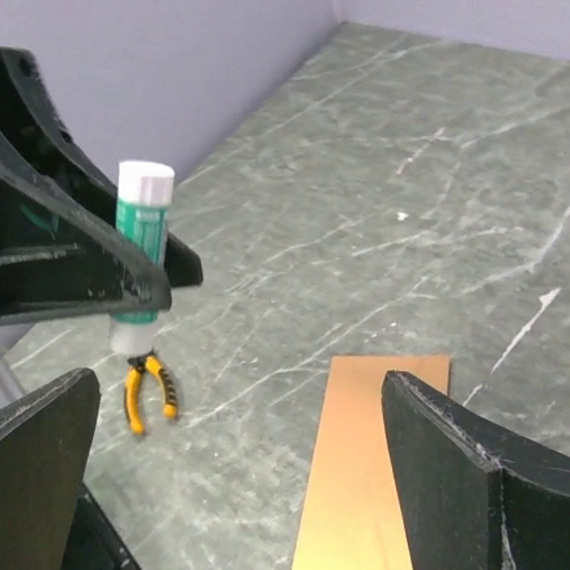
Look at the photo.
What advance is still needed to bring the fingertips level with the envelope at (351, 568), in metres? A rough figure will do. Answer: about 0.05 metres
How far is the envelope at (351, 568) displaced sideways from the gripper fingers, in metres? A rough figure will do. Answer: right by 0.07 metres
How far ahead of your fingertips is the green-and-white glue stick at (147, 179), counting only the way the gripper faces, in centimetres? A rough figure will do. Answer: about 8 centimetres
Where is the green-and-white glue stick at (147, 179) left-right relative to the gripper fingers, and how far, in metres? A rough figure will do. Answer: left by 0.04 metres
